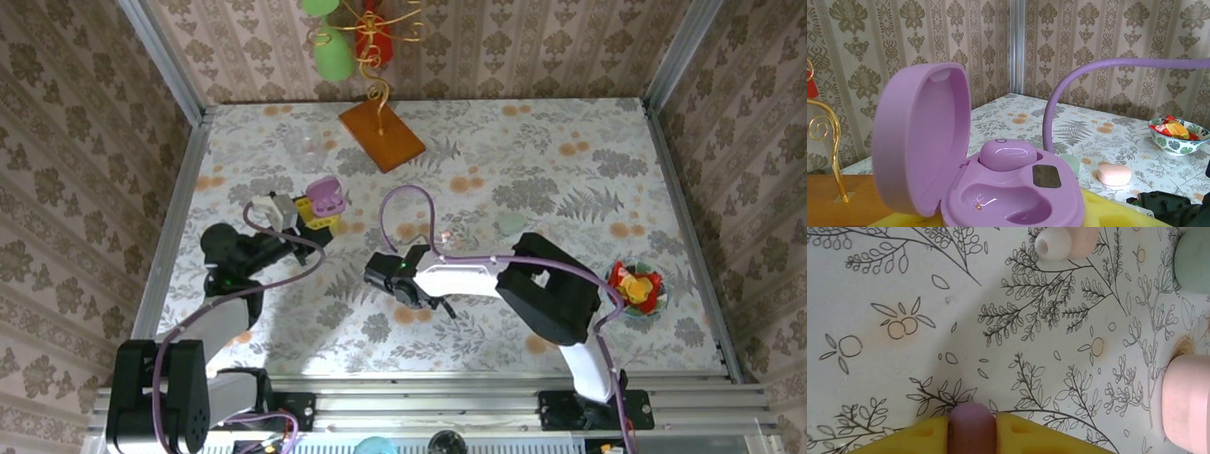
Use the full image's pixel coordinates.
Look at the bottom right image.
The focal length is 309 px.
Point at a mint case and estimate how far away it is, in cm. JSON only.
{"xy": [1197, 257], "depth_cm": 16.1}
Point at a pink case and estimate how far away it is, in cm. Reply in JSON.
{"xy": [1190, 402], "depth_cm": 16.5}
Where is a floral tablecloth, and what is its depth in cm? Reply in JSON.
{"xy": [831, 284], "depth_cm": 7.4}
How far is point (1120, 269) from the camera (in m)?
0.145
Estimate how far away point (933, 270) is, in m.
0.089
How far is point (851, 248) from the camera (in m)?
0.076
